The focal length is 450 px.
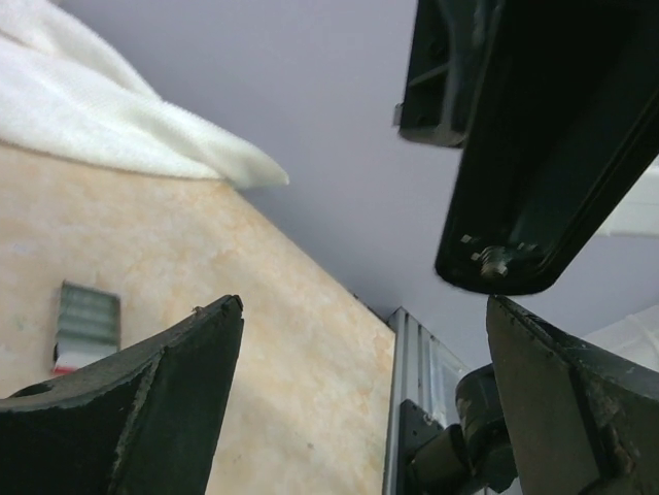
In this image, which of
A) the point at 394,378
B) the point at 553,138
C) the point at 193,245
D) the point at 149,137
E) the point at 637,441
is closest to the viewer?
the point at 637,441

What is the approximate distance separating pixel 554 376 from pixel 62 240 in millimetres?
371

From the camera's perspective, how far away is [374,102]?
2.047 feet

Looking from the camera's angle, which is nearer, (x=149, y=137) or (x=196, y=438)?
(x=196, y=438)

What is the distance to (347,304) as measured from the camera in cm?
61.4

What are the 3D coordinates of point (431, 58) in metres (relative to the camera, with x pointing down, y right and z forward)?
(-0.078, 0.042, 0.180)

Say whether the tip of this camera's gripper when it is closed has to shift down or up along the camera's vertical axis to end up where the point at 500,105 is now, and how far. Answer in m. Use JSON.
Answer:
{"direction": "up", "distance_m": 0.046}

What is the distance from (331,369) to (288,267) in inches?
5.90

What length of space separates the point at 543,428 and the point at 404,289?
0.624 m

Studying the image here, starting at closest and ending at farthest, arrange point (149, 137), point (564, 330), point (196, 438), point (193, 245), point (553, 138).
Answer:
point (553, 138) < point (196, 438) < point (193, 245) < point (149, 137) < point (564, 330)

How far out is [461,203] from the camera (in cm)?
10.5

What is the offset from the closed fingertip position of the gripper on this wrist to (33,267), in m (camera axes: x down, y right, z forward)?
(-0.005, -0.219, 0.177)

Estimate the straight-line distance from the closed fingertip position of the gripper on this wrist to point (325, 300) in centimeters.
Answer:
43.7

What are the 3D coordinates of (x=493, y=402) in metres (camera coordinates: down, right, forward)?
(0.136, 0.144, 0.379)

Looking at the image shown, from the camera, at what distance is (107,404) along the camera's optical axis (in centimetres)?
7.3

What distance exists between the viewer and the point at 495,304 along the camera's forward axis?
5.29 inches

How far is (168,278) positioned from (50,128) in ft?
0.553

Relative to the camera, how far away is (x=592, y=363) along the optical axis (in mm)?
84

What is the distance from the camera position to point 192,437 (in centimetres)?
10.7

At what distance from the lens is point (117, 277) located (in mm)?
371

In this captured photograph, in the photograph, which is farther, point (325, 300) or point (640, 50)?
point (325, 300)

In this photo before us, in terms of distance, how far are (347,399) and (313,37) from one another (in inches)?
18.50

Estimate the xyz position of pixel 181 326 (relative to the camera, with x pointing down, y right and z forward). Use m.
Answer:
(0.020, -0.037, 0.115)

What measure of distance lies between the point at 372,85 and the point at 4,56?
1.341 feet

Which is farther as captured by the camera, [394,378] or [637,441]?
[394,378]

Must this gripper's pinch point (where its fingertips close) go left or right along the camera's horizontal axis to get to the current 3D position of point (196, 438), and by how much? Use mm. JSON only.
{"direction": "left", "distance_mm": 43}

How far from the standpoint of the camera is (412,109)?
182mm
